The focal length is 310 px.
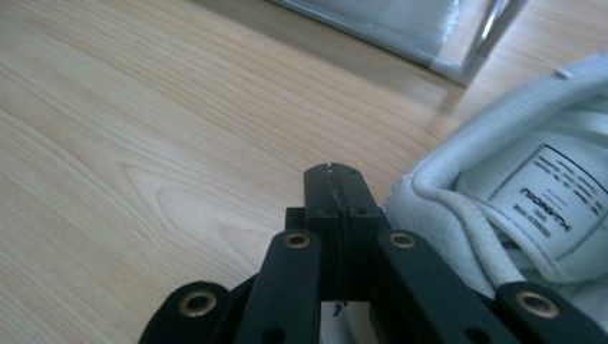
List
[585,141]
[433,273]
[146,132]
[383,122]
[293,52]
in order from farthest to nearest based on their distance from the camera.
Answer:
1. [293,52]
2. [383,122]
3. [146,132]
4. [585,141]
5. [433,273]

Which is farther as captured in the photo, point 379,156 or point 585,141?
point 379,156

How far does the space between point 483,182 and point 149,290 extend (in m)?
0.155

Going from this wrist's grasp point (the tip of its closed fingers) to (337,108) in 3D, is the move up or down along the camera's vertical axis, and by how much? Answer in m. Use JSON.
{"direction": "up", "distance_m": 0.052}

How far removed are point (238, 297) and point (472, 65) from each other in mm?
251

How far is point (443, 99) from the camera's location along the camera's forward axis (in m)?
0.241

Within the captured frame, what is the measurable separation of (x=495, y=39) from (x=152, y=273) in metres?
0.261

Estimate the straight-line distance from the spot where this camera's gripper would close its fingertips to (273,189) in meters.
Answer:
0.076

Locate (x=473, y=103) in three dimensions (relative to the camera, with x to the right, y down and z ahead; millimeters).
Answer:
(133, -53, 242)

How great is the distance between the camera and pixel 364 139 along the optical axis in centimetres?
21.1

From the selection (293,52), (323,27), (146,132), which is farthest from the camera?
(323,27)

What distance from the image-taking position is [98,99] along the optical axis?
0.683 feet

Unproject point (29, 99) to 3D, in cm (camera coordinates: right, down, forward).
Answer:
(-17.9, -4.7, 20.2)

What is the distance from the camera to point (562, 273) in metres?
0.121

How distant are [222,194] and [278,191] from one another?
0.032 metres

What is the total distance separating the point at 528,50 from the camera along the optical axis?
0.950 feet

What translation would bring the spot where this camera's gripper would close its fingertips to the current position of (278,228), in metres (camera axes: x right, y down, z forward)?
(-0.022, 0.025, 0.058)

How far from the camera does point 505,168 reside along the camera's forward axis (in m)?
0.121

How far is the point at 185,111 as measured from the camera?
0.210 m

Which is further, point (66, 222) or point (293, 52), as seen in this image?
point (293, 52)

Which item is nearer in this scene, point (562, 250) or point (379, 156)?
point (562, 250)

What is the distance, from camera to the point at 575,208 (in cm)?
11.5

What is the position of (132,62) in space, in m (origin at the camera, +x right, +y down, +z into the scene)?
(-0.127, -0.081, 0.230)

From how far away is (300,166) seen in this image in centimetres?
19.4

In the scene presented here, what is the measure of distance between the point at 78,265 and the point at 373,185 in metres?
0.162

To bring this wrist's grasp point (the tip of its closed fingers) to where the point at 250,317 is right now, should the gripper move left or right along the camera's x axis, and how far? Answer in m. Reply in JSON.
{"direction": "left", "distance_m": 0.017}

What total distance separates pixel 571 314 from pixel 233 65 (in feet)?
0.775
